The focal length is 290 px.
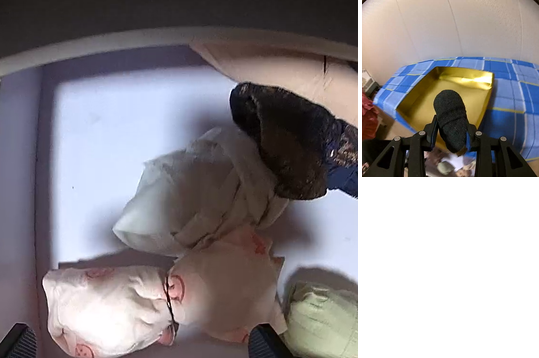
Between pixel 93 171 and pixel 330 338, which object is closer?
pixel 330 338

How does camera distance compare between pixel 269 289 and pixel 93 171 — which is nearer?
pixel 269 289

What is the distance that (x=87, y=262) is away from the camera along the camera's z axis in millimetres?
258

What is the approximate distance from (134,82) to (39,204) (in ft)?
0.541

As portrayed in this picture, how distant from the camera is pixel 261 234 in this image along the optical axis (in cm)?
26.9

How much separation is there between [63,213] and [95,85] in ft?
0.485

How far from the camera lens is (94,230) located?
0.873 feet

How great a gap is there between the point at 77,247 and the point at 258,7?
285 millimetres

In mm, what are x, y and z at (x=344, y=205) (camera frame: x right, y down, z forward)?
(180, 20, 283)

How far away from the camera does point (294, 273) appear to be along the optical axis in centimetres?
26.1

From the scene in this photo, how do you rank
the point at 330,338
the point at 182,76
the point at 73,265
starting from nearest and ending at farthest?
the point at 330,338
the point at 73,265
the point at 182,76

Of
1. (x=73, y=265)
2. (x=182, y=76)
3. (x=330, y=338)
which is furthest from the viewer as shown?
(x=182, y=76)

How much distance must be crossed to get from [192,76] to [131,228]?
0.597 feet

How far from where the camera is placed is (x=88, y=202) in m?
0.273

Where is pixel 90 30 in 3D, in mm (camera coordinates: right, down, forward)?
(-67, -128, 216)

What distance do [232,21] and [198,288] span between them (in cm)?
22.4

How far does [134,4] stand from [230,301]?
26.6 cm

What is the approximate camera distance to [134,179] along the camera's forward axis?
28.1cm

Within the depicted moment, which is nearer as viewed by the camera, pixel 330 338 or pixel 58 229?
pixel 330 338

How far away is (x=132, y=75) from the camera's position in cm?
31.6

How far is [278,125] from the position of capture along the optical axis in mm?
241

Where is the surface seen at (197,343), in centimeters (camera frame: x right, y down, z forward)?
(2.1, 15.0, 24.1)

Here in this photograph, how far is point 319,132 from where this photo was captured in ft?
0.805
